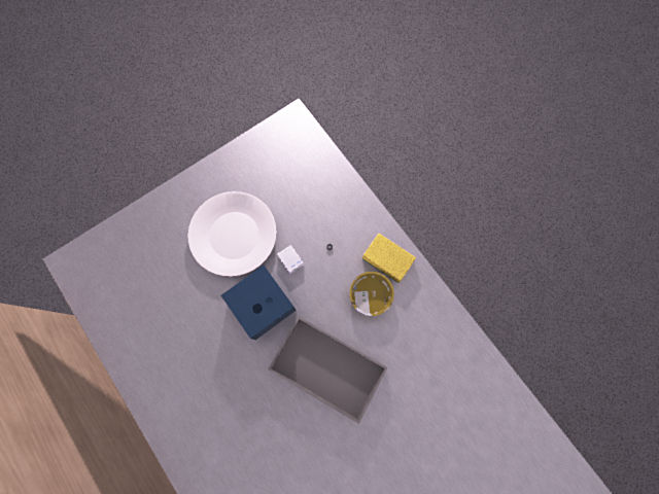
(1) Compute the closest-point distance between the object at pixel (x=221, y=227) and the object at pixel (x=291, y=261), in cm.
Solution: About 1.4 cm.
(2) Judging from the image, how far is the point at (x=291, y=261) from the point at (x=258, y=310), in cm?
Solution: About 13.3 cm.
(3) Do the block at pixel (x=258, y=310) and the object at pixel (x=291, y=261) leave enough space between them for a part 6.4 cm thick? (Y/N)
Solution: N.
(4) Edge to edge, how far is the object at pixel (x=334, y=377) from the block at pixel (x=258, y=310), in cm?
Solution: About 1.7 cm.
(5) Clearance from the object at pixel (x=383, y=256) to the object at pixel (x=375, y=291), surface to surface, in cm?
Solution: About 0.9 cm.
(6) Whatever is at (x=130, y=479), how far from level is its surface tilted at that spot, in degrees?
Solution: About 90 degrees.
